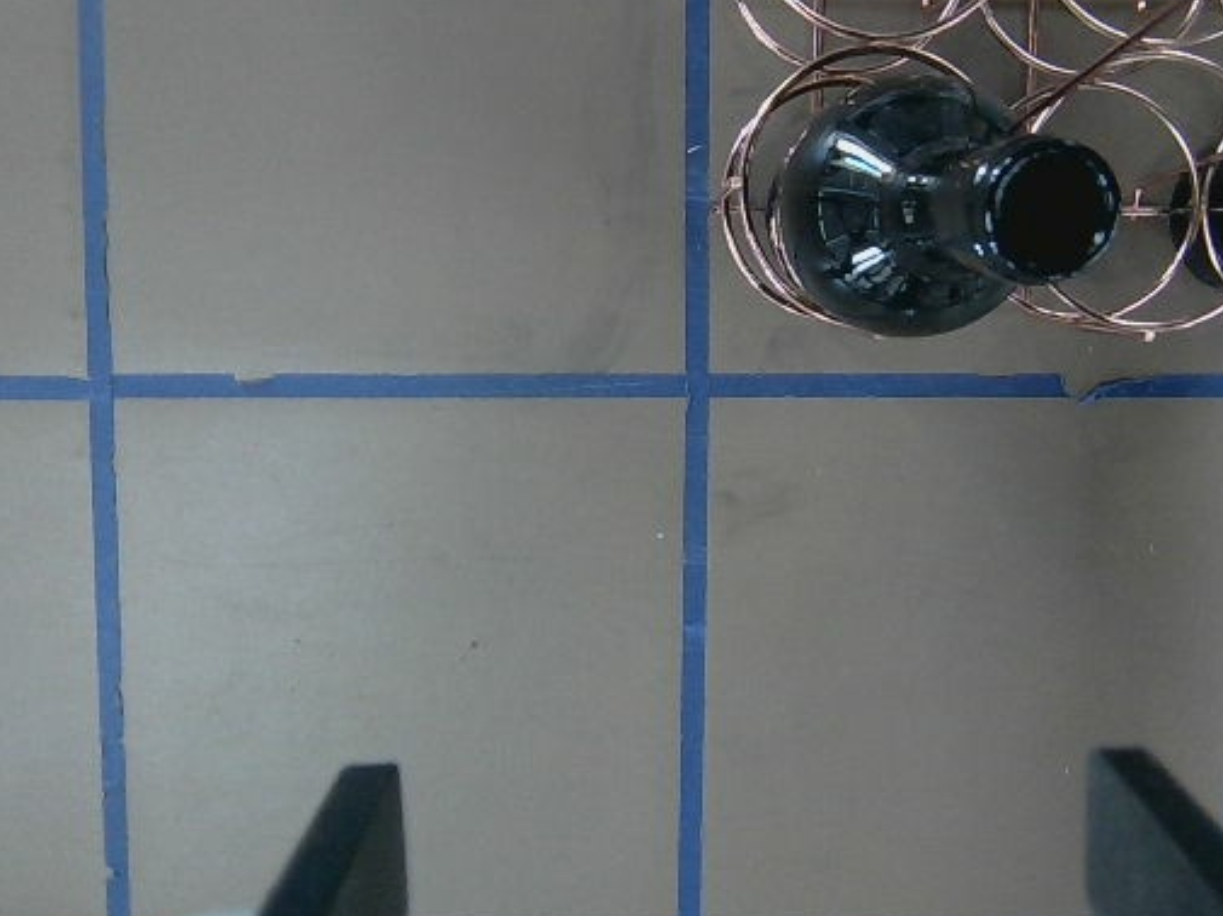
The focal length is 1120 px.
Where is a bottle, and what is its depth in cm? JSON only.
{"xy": [916, 202], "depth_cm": 26.7}
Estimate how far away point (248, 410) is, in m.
0.462
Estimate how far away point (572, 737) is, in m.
0.477
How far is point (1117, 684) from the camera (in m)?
0.479
